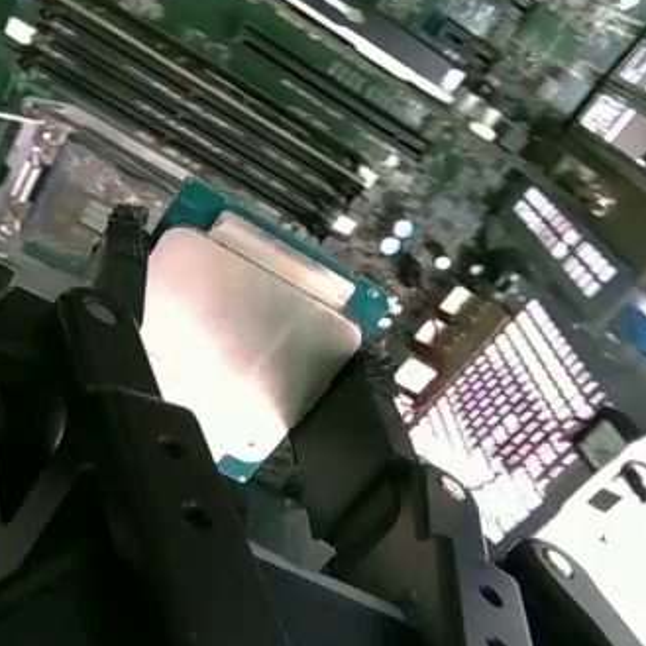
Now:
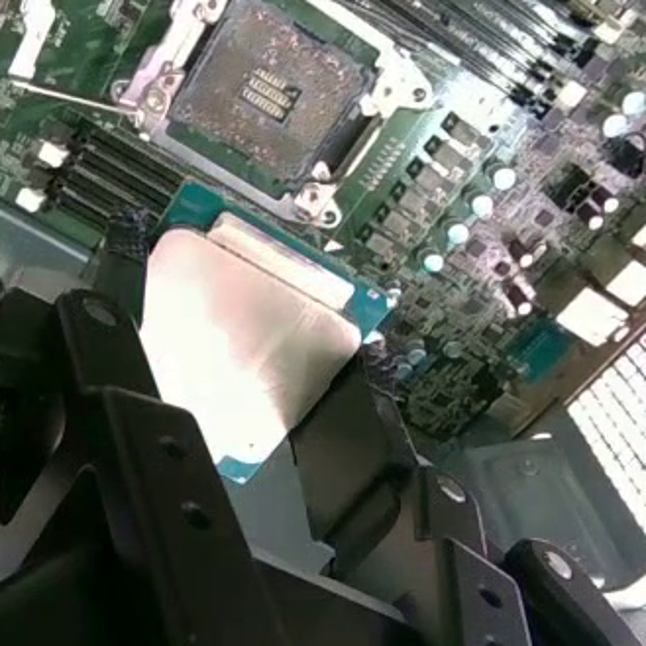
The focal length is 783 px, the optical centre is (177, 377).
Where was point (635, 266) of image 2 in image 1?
[413, 360]
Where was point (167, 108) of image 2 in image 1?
[19, 232]
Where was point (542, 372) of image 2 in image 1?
hidden
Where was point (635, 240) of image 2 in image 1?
[418, 337]
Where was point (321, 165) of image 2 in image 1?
hidden
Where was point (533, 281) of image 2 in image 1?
hidden
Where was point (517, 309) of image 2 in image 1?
hidden
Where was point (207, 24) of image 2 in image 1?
[43, 167]
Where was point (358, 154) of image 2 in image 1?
hidden
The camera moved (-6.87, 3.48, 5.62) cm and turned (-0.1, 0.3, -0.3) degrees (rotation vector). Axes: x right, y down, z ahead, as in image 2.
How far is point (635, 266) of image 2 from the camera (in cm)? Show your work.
Match in image 1: (413, 360)
Lens distortion: small
Without the rotation = (413, 360) rotated by (0.1, -0.3, 0.3) degrees = (409, 360)
Shift in x = 409 - 635 = -226 px
Pixels from centre = 409 - 177 = 232 px
Depth = (focal length · move right - pixels from centre · move ahead) / shift = (783 · (-6.87) - 232 · 5.62) / (-226) = (-5379.21 - 1303.84) / (-226) = -6683.05 / (-226) = 29.6 cm
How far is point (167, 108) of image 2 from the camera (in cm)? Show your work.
Match in image 1: (19, 232)
Lens distortion: small
Without the rotation = (19, 232) rotated by (0.1, -0.3, 0.3) degrees = (15, 230)
Shift in x = 15 - 167 = -152 px
Pixels from centre = 15 - 177 = -162 px
Depth = (focal length · move right - pixels from centre · move ahead) / shift = (783 · (-6.87) - (-162) · 5.62) / (-152) = (-5379.21 - (-910.44)) / (-152) = -4468.77 / (-152) = 29.4 cm
